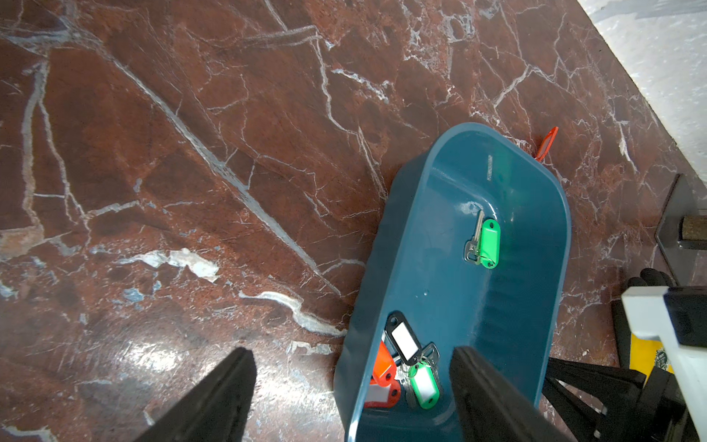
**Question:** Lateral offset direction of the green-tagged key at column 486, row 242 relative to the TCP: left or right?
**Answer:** right

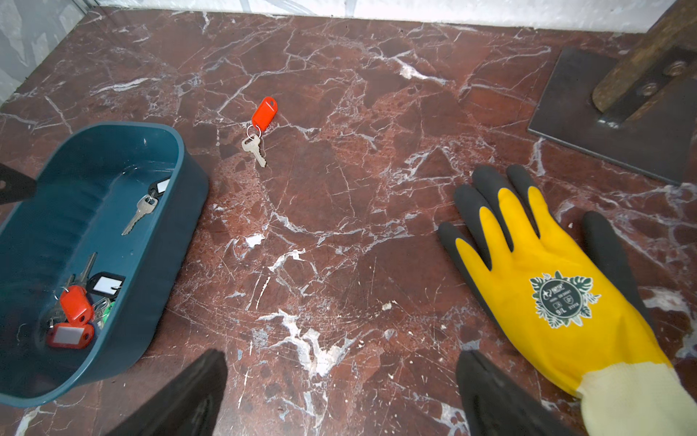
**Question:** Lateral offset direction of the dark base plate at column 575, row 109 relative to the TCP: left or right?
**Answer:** right

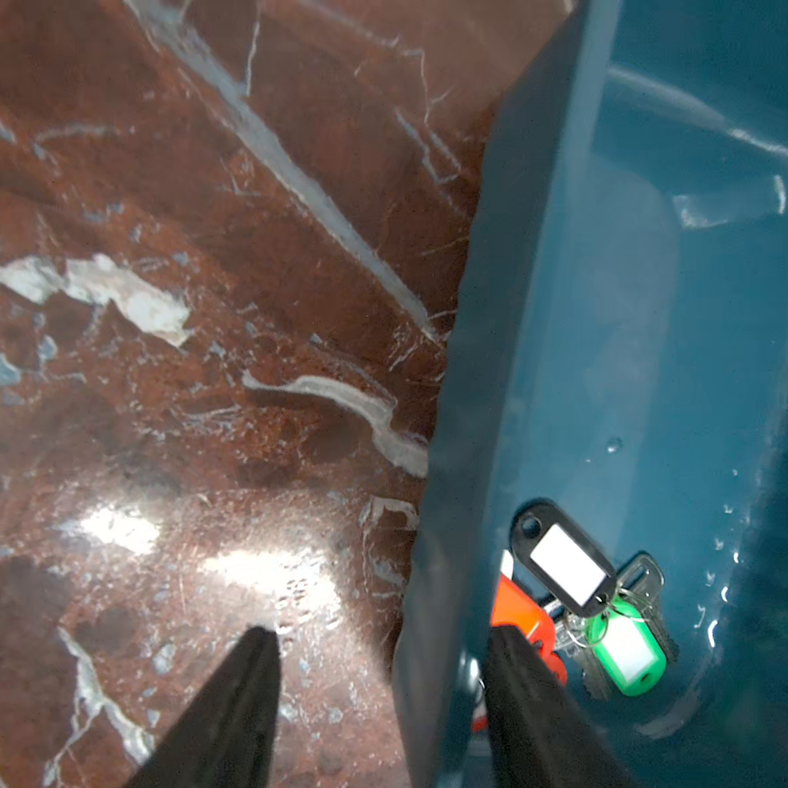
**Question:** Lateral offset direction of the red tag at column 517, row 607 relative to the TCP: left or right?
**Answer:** right

